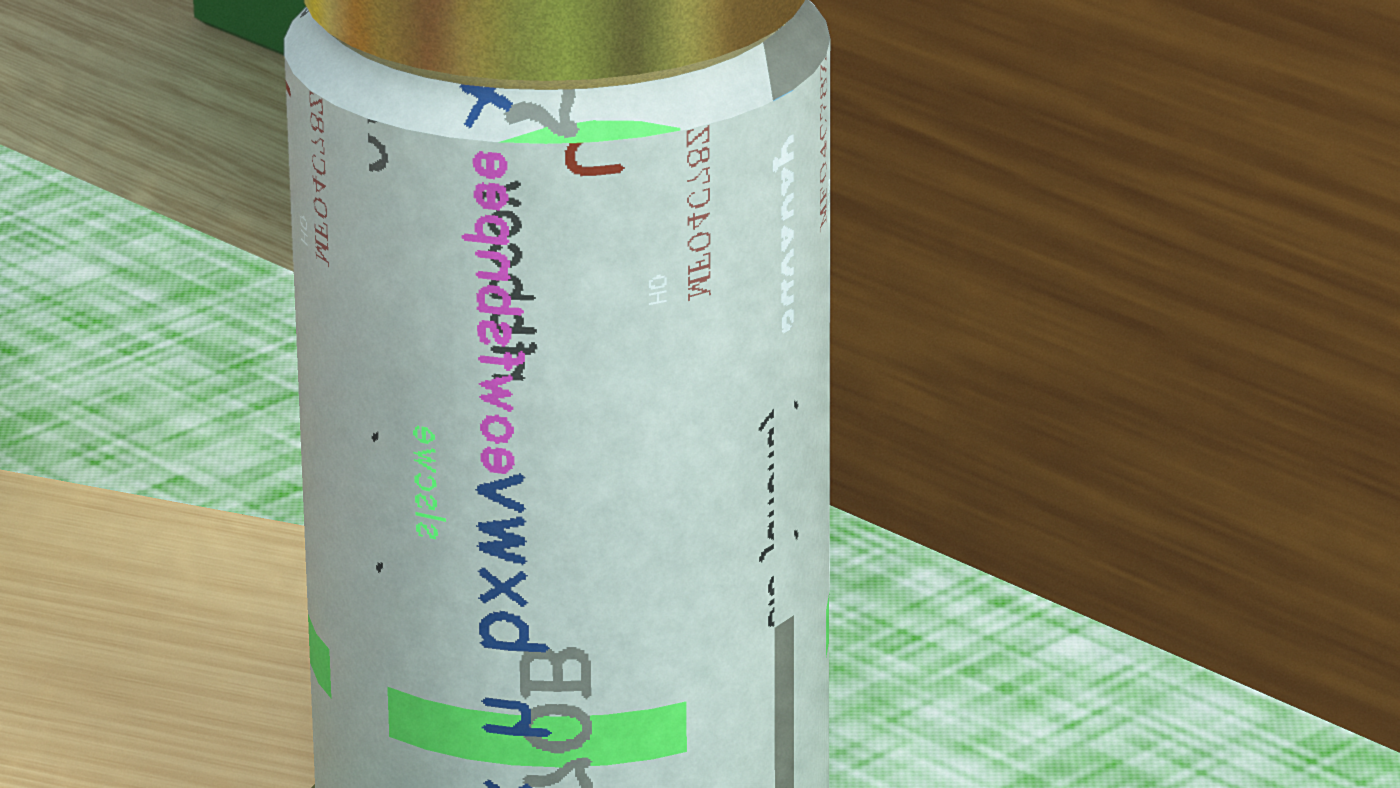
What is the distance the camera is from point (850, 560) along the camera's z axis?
84.5 centimetres

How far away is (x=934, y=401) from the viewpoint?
4.109 ft

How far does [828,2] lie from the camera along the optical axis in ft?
4.061

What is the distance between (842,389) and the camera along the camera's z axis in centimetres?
127.3

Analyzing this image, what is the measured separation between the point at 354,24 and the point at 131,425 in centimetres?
20.6

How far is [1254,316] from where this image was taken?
3.851 feet

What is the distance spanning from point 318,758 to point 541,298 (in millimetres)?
87

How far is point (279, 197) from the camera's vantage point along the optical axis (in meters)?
2.708

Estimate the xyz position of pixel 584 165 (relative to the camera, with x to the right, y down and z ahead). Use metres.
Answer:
(-0.014, -0.027, 0.687)

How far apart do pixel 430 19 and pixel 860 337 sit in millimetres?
583

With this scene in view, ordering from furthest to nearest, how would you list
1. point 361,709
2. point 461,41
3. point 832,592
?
point 832,592, point 361,709, point 461,41

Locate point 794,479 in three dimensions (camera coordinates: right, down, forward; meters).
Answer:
(0.012, 0.011, 0.723)

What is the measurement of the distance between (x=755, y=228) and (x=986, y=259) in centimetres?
52.8

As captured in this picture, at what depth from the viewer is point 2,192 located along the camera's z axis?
38.29 inches

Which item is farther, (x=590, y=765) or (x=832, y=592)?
(x=832, y=592)

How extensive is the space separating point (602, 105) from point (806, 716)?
0.317 feet

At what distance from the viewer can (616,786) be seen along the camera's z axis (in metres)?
0.724

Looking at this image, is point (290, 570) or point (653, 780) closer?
point (653, 780)

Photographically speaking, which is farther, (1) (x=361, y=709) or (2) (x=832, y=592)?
(2) (x=832, y=592)

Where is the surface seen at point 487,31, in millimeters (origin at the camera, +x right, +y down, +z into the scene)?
(-25, -43, 683)

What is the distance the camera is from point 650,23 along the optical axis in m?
0.685

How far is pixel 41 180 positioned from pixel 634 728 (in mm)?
287

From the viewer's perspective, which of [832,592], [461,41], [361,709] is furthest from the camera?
[832,592]
